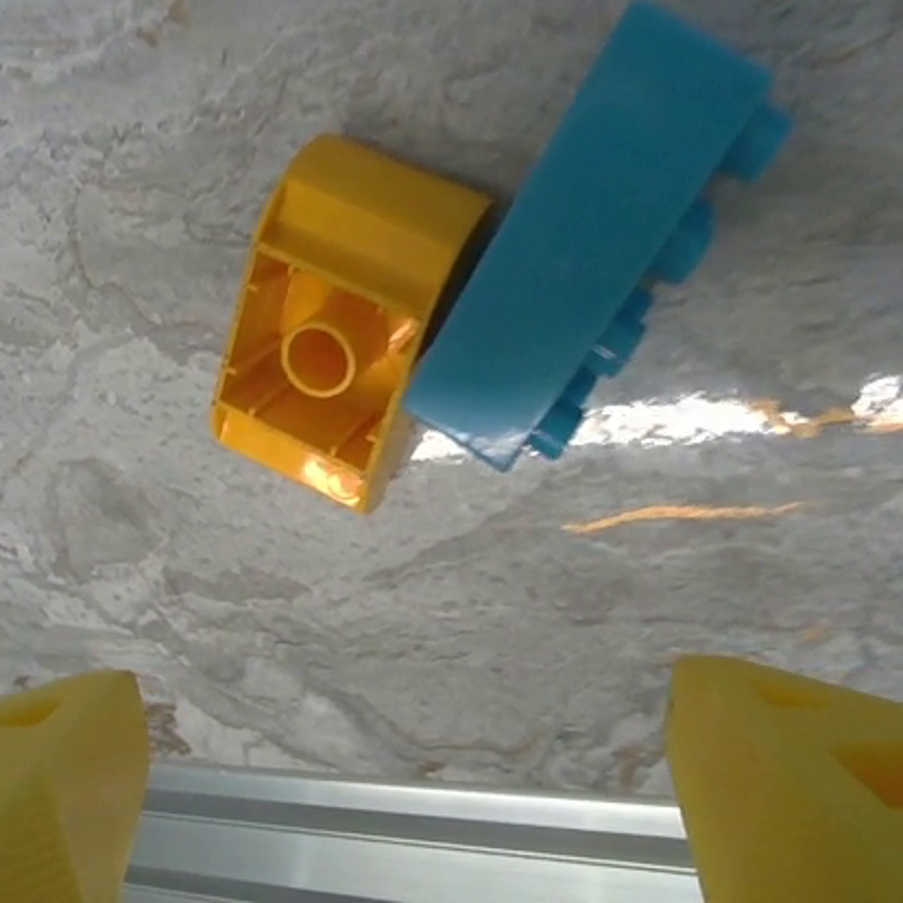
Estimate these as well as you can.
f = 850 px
Measured along the approach axis, the fingertips are short of the light blue brick at [590, 260] by 3.8 cm.
Measured against the claw, the light blue brick at [590, 260] lies right.
Depth-wise, along the approach, the rail at [393, 827] lies in front of the fingers by 7.1 cm.
For the fingers to line up with the yellow brick at [339, 315], the hand should shift 1.0 cm to the left.
The TCP, moving up or down in the tool frame to center on the light blue brick at [590, 260], needs to go 3.9 cm up.
In the pointing direction, the distance still to close between the jaws and the yellow brick at [339, 315] is 6.1 cm.
Seen from the wrist camera, the yellow brick at [339, 315] sits off the gripper axis vertically, at 2.2 cm up.
